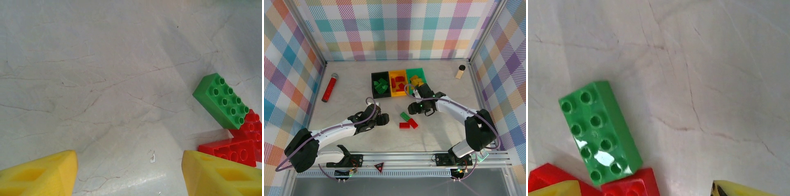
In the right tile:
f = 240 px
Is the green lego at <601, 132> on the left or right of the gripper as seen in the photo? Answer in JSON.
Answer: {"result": "left"}
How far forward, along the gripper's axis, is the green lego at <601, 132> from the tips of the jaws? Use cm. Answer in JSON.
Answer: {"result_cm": 6.1}
